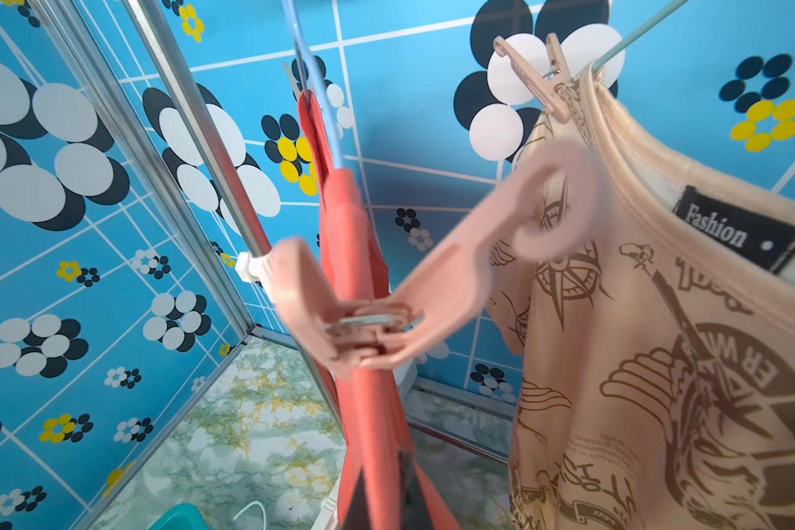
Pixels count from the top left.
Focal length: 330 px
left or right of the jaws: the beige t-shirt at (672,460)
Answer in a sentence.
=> With the gripper as reference, the beige t-shirt at (672,460) sits to the right.
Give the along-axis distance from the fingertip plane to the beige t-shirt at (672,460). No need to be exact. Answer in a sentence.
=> In the pointing direction, the distance still to close between the jaws and the beige t-shirt at (672,460) is 2 in.
